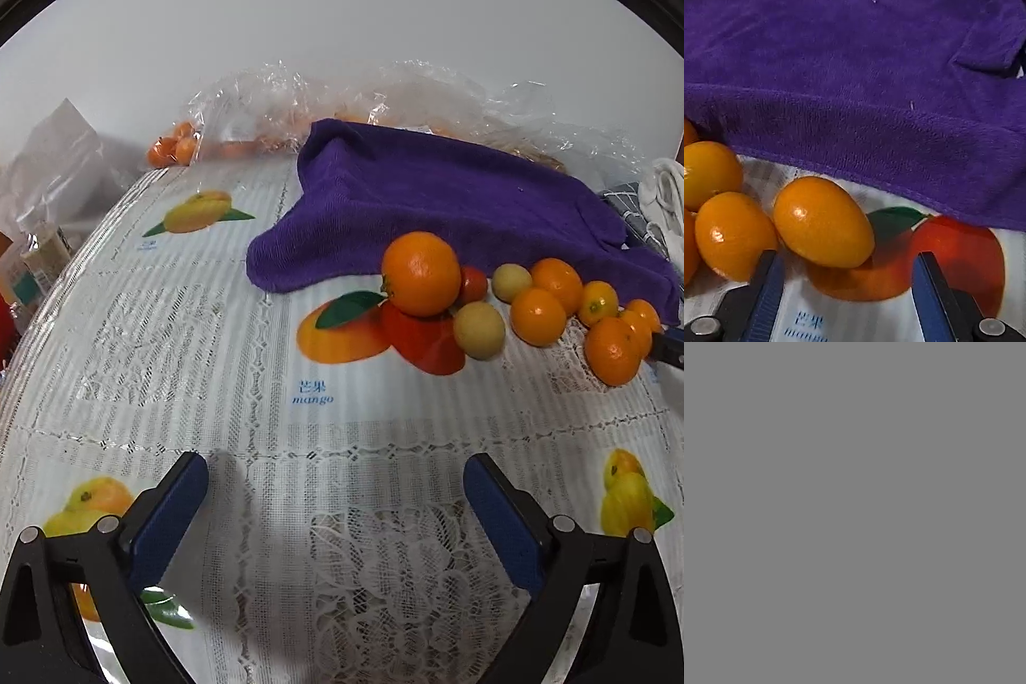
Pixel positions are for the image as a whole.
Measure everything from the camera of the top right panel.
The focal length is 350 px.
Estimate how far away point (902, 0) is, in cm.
26.7
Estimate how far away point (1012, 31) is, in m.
0.195
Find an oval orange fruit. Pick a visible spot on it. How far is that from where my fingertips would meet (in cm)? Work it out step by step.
Where the fingertips would meet: at (850, 267), depth ≈ 12.9 cm
Oval orange fruit: at (824, 222), depth ≈ 12.6 cm
Forward = object depth - fingertip depth = 12.6 - 12.9 = -0.3 cm
Right of the fingertips ≈ -1.0 cm
Down from the fingertips ≈ -1.8 cm
Straight-line distance = √(forward² + right² + down²) = √((-0.3)² + (-1.0)² + (-1.8)²) = 2.1 cm
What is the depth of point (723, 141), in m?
0.171
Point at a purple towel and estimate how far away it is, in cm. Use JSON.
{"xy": [840, 58], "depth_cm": 21.6}
